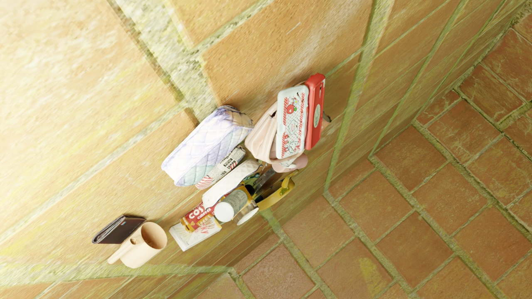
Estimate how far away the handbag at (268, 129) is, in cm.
101.6
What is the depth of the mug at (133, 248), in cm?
99.6
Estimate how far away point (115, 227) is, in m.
0.918
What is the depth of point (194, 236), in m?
1.230
